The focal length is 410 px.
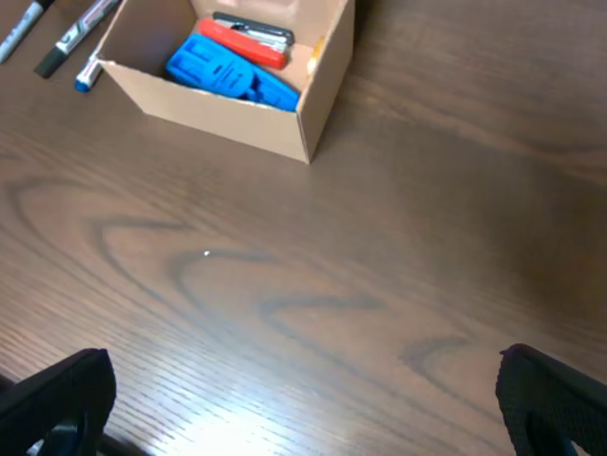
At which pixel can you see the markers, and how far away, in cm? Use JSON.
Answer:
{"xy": [66, 43], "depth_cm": 46.2}

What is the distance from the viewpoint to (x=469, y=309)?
364 mm

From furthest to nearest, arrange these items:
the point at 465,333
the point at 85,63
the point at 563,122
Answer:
the point at 85,63 > the point at 563,122 > the point at 465,333

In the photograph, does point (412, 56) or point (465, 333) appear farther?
point (412, 56)

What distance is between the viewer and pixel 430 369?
0.356 metres

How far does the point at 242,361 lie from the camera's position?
0.372 meters

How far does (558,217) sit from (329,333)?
0.775 feet

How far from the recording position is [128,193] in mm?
424

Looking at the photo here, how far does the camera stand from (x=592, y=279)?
1.184 feet

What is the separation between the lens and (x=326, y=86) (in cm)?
37.4

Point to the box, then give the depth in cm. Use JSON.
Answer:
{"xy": [232, 69], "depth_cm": 41.5}

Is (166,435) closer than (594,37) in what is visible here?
Yes

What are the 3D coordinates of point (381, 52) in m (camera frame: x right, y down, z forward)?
(0.083, -0.187, 0.436)

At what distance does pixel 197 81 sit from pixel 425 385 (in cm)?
36.3

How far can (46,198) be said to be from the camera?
431 millimetres

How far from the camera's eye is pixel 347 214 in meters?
0.396

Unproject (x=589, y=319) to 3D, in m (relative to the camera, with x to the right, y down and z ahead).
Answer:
(0.248, 0.079, 0.353)

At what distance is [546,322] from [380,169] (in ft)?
0.661

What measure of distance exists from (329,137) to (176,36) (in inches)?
8.03
